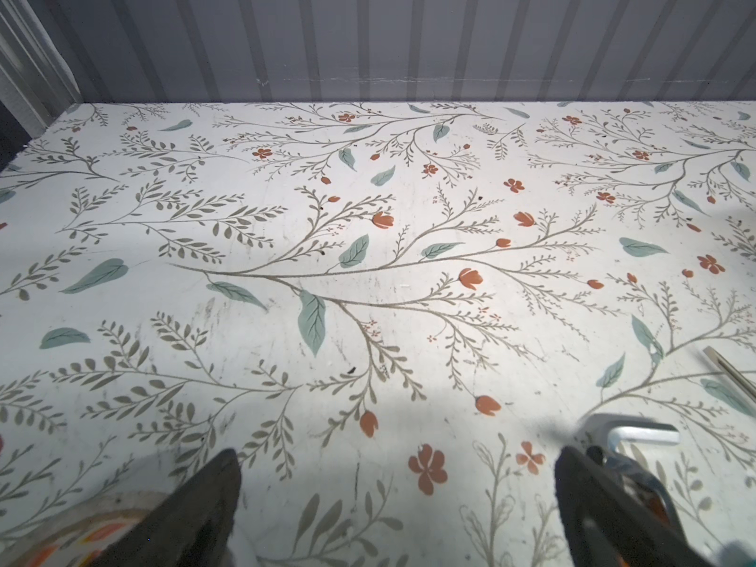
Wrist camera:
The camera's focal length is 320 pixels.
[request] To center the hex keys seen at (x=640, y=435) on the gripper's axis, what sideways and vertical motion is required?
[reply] 4.3 inches right and 1.3 inches down
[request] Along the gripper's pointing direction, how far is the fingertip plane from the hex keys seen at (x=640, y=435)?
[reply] 1.4 inches
